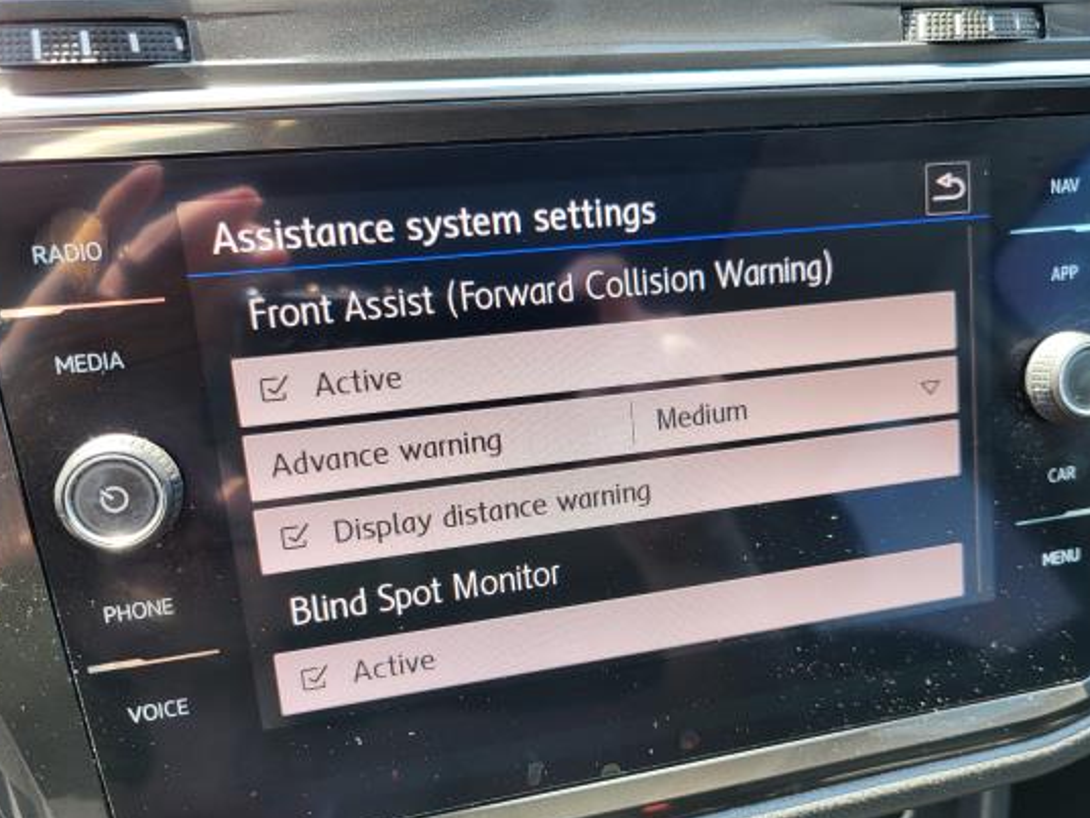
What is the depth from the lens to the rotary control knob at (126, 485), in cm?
18.2
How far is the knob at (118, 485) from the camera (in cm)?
18.2
